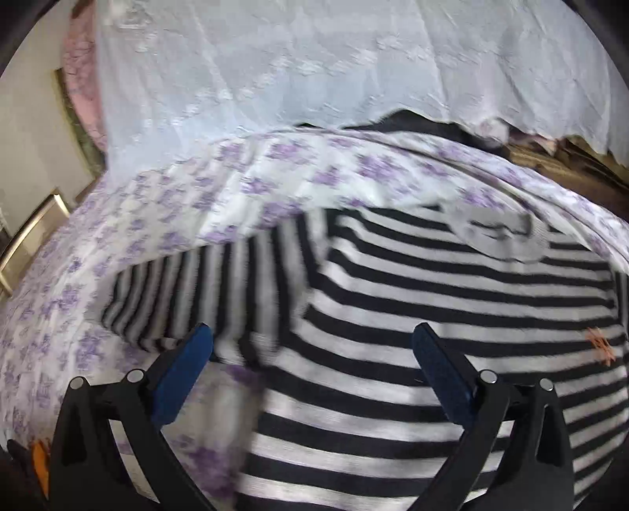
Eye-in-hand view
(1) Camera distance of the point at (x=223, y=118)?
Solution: approximately 0.508 meters
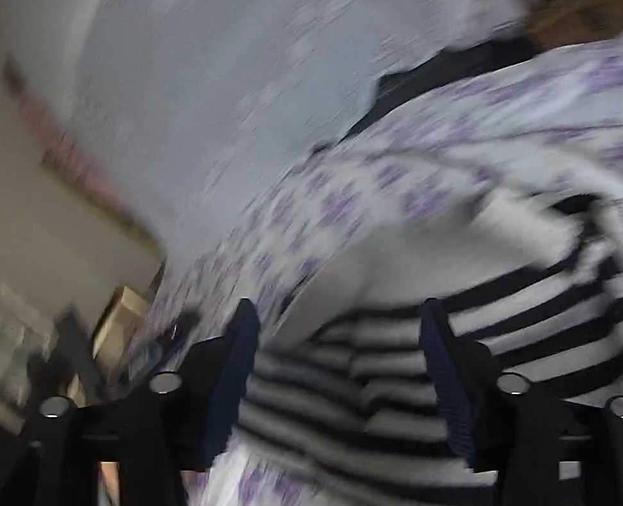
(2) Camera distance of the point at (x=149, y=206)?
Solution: approximately 1.106 meters
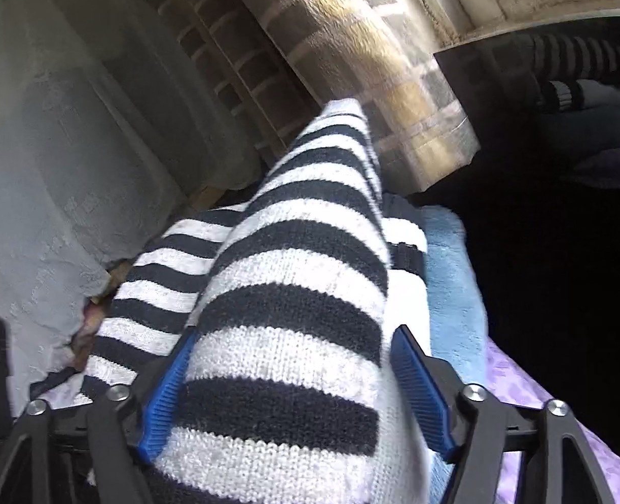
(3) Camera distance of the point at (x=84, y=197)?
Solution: approximately 0.534 meters
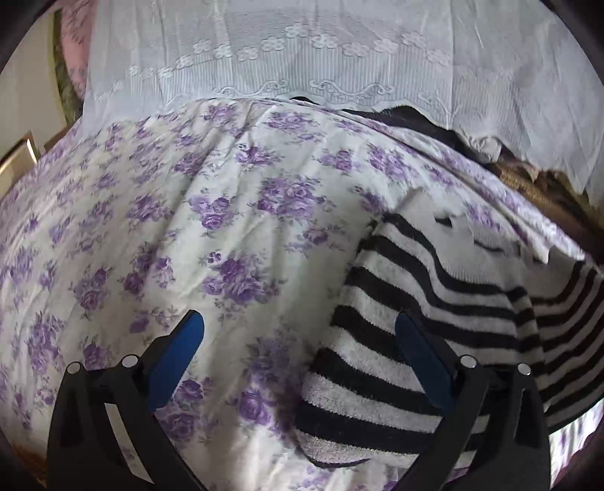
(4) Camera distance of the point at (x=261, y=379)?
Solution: approximately 0.116 meters
